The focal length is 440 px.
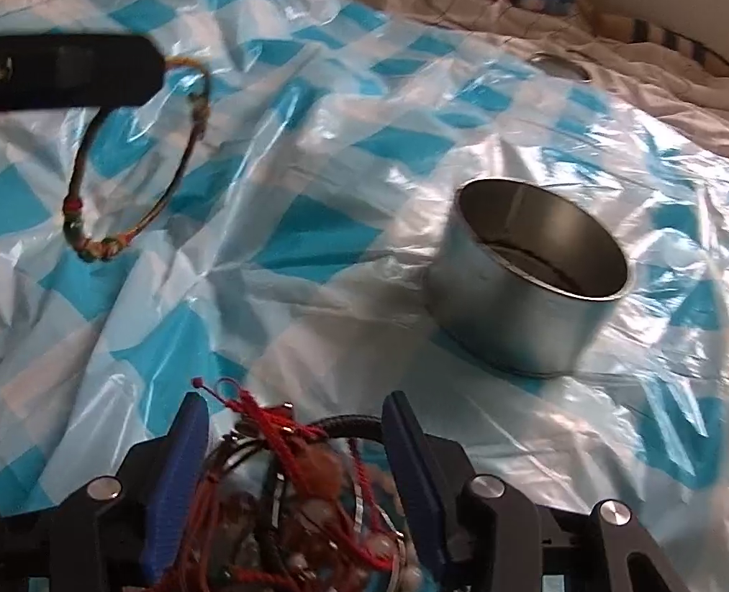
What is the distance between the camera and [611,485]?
0.508 ft

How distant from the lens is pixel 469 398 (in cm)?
17.7

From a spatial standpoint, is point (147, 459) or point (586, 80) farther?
point (586, 80)

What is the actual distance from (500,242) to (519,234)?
1.2 cm

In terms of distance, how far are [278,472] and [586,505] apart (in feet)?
0.40

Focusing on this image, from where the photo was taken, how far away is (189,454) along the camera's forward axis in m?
0.09

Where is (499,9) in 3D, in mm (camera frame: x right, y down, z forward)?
(262, -506, 649)

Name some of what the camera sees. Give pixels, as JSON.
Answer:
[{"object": "bracelet", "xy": [139, 166]}, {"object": "crinkled blue-and-white checked plastic sheet", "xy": [689, 389]}, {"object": "tin", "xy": [531, 274]}]

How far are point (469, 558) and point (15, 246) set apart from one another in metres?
0.28

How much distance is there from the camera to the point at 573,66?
578mm

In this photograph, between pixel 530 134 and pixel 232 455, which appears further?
pixel 530 134

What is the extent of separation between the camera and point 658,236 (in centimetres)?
29.1

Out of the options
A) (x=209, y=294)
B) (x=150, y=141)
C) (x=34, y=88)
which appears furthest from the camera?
(x=150, y=141)

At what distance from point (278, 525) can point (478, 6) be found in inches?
32.31

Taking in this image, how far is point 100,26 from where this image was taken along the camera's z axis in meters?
0.29

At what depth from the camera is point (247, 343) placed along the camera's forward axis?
0.628ft

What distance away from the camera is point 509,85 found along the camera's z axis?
46.7cm

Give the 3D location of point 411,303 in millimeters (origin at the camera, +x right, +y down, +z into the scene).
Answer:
(23, 4, 216)
